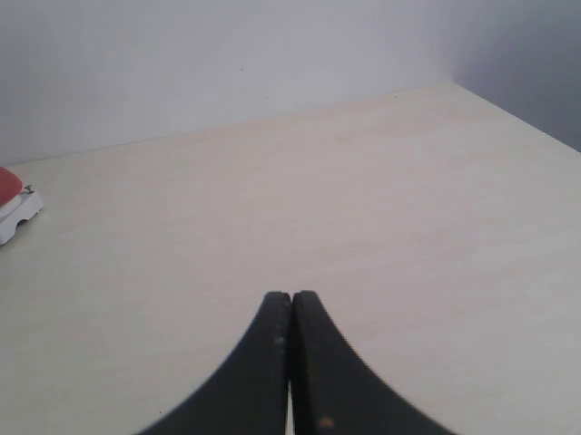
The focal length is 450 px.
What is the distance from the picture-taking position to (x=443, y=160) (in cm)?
50.9

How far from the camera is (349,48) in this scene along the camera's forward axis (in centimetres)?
64.1

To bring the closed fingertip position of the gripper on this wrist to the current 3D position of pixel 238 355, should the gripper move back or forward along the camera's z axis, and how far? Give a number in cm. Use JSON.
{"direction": "back", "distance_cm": 3.6}

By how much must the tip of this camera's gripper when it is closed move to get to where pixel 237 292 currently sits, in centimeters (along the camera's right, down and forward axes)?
(-4.3, 4.4, 25.3)

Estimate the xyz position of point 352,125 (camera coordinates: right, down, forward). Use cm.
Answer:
(8.8, -10.6, 61.6)

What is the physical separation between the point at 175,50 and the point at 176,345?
1.353 feet

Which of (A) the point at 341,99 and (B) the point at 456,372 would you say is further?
(A) the point at 341,99

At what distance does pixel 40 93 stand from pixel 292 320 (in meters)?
0.62

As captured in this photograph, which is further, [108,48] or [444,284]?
[108,48]

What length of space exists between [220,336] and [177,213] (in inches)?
7.22

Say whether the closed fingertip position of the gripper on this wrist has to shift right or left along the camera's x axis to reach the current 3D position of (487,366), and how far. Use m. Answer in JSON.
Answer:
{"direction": "right", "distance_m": 0.129}

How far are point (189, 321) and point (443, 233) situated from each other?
0.766 feet

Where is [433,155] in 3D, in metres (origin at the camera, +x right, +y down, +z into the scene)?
(0.168, -0.054, 0.523)

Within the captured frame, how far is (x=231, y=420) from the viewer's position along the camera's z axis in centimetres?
6.3

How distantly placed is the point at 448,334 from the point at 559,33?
59.6 centimetres

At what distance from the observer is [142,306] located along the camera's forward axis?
37.1 centimetres

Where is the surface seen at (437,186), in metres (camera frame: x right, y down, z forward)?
(0.155, -0.017, 0.469)

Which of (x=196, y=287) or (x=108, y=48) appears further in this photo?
(x=108, y=48)

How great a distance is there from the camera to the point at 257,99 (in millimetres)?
656

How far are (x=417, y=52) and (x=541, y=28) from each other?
19.6 centimetres

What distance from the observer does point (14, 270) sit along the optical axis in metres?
0.43

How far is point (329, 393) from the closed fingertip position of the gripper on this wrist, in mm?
49

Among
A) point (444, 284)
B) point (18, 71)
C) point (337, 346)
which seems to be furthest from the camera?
point (18, 71)

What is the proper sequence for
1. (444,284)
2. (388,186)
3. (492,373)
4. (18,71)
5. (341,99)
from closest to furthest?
(492,373) → (444,284) → (388,186) → (18,71) → (341,99)

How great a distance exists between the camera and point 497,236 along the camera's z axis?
1.298 ft

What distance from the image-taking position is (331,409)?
67 mm

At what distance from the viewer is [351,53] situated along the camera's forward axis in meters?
0.65
